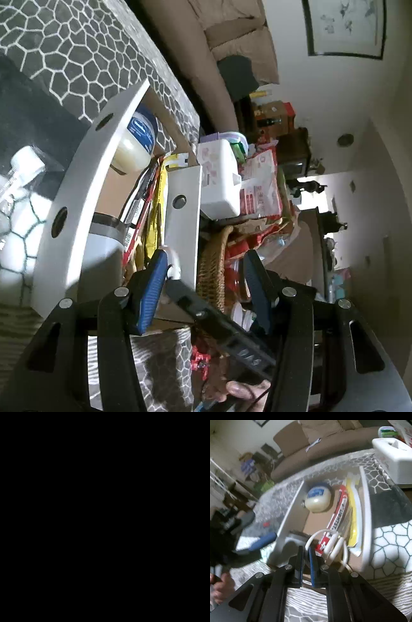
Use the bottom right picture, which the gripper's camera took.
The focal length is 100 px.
Estimate the true distance between the yellow packet at column 354, row 513 and the petroleum jelly jar at column 318, row 497.
A: 5.0 centimetres
B: 9.4 centimetres
C: 2.6 centimetres
B
Out of the point at column 237, row 471 and the point at column 292, row 585, which is closer in?
A: the point at column 237, row 471
B: the point at column 292, row 585
B
Depth reading at the petroleum jelly jar at column 318, row 497?
A: 22.9 centimetres
B: 41.3 centimetres
C: 12.7 centimetres
A
